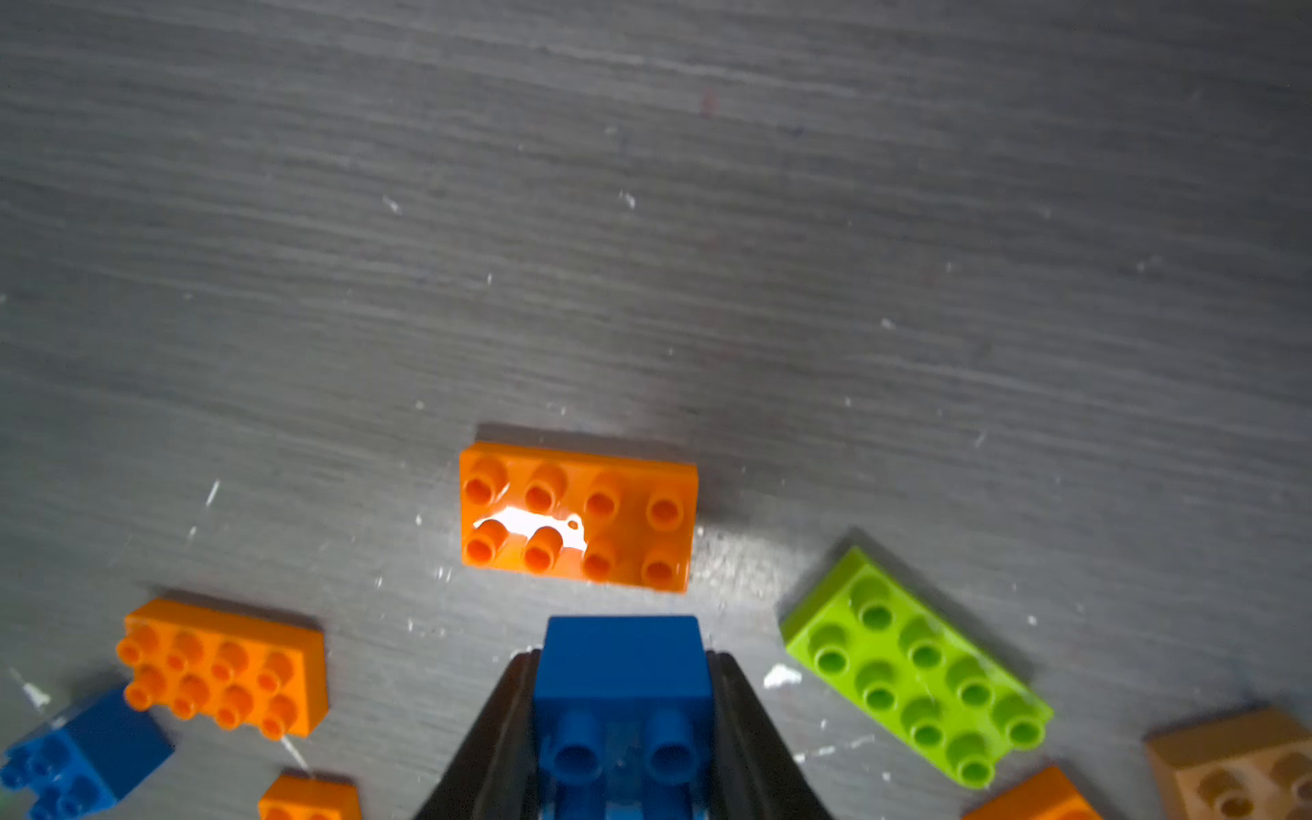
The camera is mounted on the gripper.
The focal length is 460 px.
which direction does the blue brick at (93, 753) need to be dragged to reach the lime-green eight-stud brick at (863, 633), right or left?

right

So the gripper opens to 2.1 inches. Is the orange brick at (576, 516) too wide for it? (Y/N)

N

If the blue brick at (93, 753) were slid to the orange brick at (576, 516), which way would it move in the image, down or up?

up

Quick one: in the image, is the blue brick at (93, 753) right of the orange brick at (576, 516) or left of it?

left

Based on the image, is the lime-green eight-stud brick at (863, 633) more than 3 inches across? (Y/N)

N

